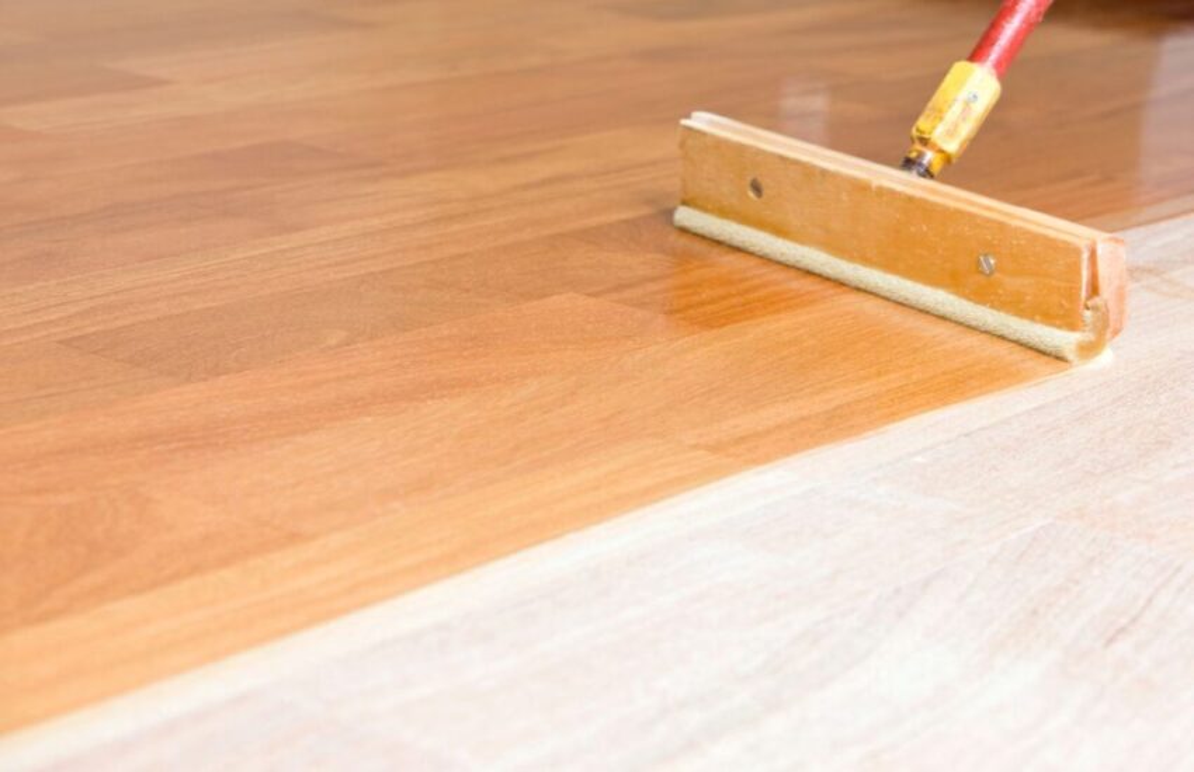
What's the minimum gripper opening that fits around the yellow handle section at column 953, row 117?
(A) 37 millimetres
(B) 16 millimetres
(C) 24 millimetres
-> A
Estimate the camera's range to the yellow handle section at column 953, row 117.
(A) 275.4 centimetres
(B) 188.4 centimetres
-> B
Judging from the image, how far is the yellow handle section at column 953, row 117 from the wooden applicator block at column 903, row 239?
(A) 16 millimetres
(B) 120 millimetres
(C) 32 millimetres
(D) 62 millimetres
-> B
